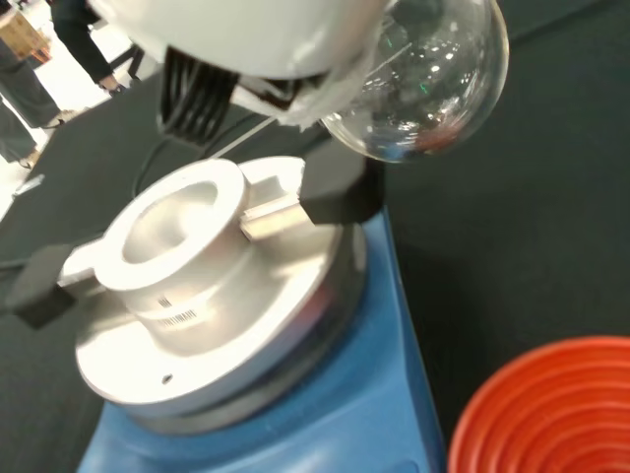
Q: Which of these two is further from the camera: the spot at x=383, y=411, the spot at x=109, y=315?
A: the spot at x=109, y=315
B: the spot at x=383, y=411
A: A
Q: depth of the spot at x=601, y=313
A: 253.6 centimeters
B: 57.8 centimeters
C: 121.1 centimeters
D: 27.6 centimeters
A: D
Q: Camera distance of the spot at x=259, y=429?
A: 24.0 centimeters
B: 47.5 centimeters
C: 93.9 centimeters
D: 185.6 centimeters
A: A
Q: How far away from the viewer does the spot at x=277, y=449 sit?
A: 73.1 centimeters
B: 33.7 centimeters
C: 49.6 centimeters
D: 22.9 centimeters
A: D
Q: I want to know how far the spot at x=586, y=188 is from the camera.
A: 108.6 centimeters
B: 33.2 centimeters
C: 196.4 centimeters
D: 60.1 centimeters
A: B
Q: How far from the camera would you say the spot at x=211, y=439 is?
A: 9.7 centimeters
B: 15.6 centimeters
C: 24.9 centimeters
D: 6.1 centimeters
A: C
